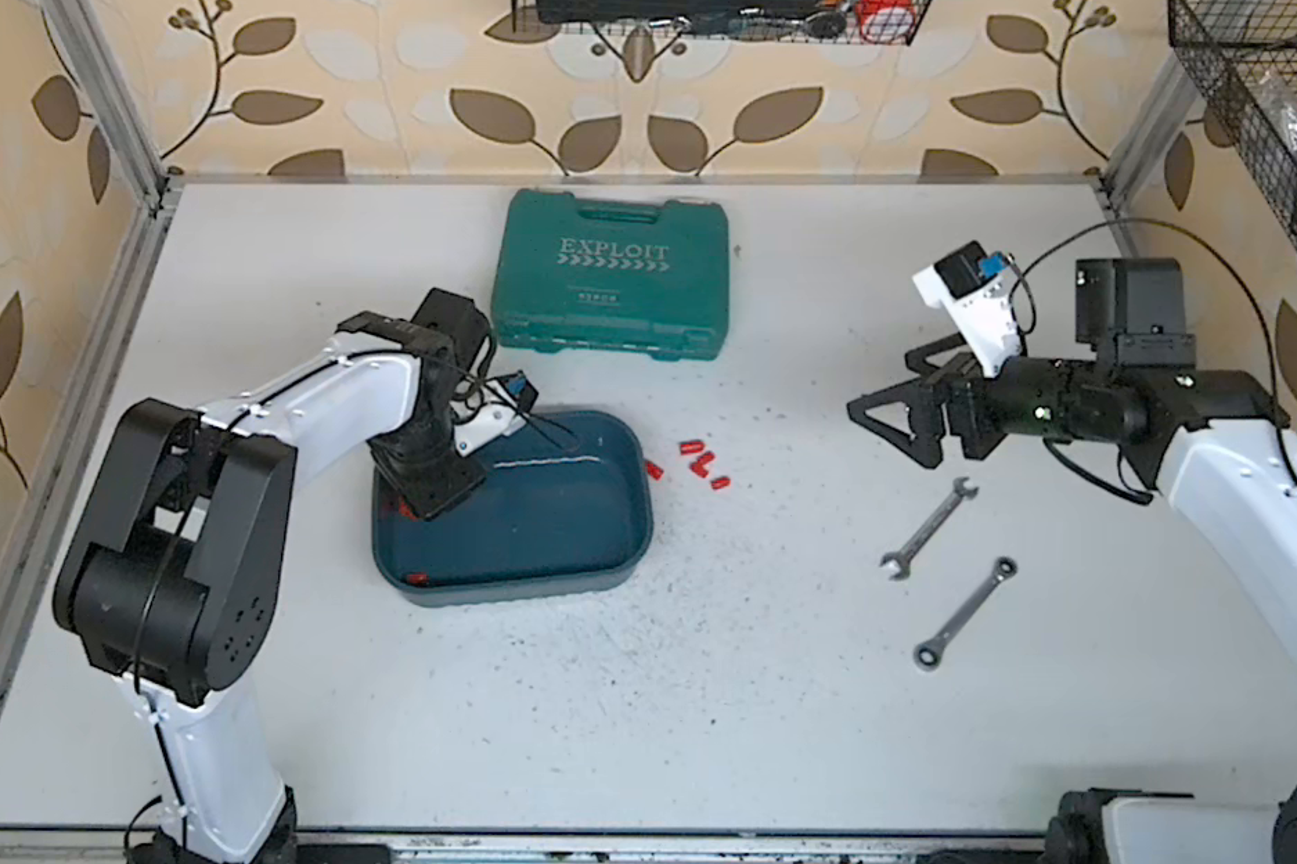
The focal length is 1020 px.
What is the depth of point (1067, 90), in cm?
116.6
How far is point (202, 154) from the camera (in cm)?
124.9
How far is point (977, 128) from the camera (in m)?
1.21
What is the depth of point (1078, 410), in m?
0.69
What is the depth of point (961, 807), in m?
0.80
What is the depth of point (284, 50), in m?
1.12
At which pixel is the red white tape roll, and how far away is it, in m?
(885, 11), 0.875 m
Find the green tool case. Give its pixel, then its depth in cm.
(572, 276), 108.1 cm
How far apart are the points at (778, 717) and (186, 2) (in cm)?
91.0
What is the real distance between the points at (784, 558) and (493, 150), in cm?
58.5
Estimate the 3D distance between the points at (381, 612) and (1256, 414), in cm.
67.3
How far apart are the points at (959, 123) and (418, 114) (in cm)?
63.7
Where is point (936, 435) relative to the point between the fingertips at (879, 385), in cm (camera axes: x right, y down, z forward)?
1.0, 2.5, -10.1
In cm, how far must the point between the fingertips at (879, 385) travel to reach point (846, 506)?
19.5
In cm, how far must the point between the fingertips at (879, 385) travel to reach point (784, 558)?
21.3
